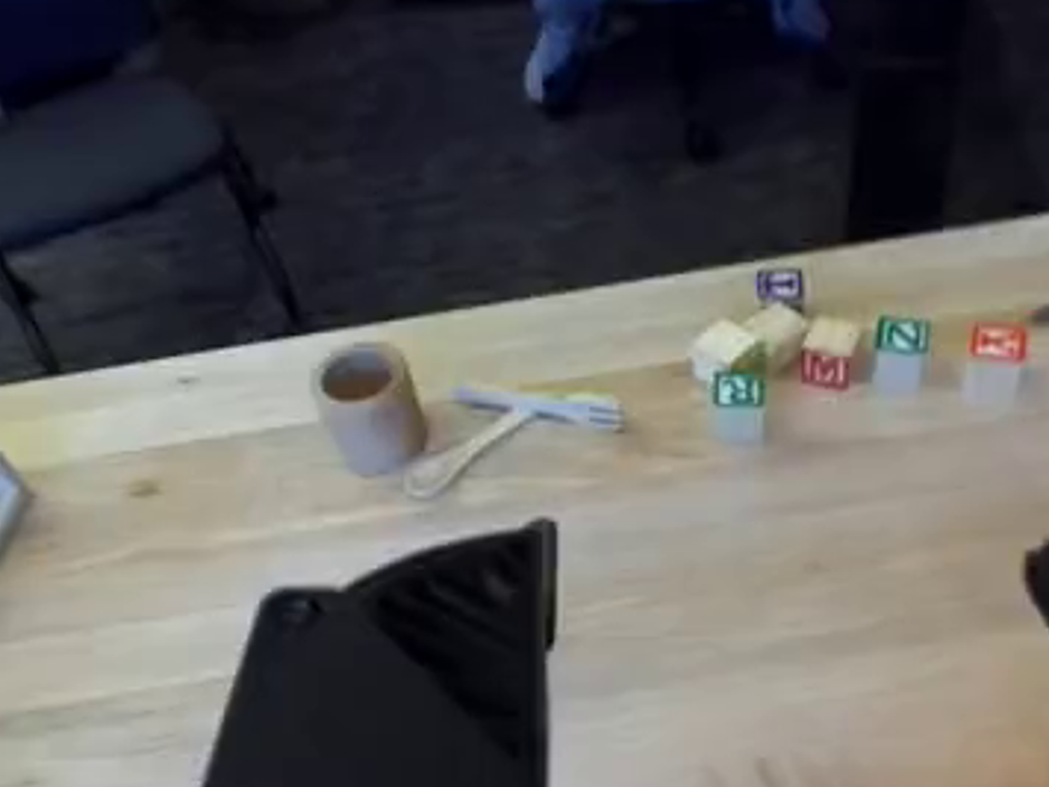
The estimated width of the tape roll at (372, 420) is 5.7 centimetres.
